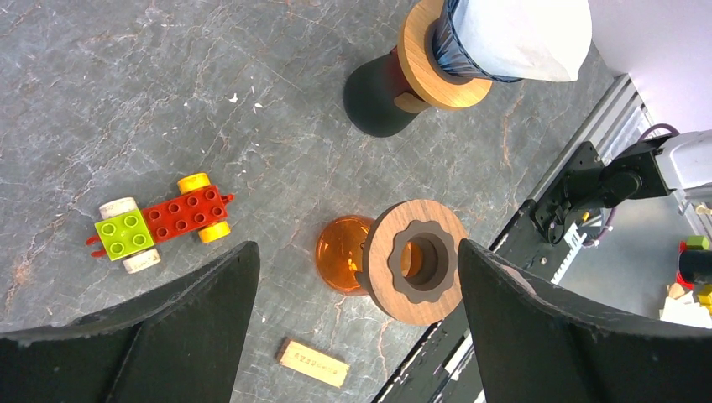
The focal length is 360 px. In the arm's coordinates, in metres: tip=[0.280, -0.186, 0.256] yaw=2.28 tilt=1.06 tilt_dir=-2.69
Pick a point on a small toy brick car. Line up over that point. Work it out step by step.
Small toy brick car: pixel (132, 230)
Going straight down, the gripper lands at: (261, 249)
Gap right in the picture ≈ -0.108 m
Gap up in the picture ≈ 0.015 m
Picture right, in the arm's axes = (cos(yaw), sin(yaw)) = (cos(2.28), sin(2.28)) = (-0.651, 0.759)
Picture up, in the arm's axes = (-sin(yaw), cos(yaw)) = (-0.759, -0.651)
Move = gap right × picture right + gap up × picture up = -0.108 × (-0.651, 0.759) + 0.015 × (-0.759, -0.651) = (0.059, -0.092) m
Target = tip + move = (0.280, -0.186) + (0.059, -0.092) = (0.339, -0.278) m
Distance to move = √(0.059² + (-0.092)²) = 0.109 m
Already lined up (within 0.02 m)? 0.109 ≥ 0.02, so no
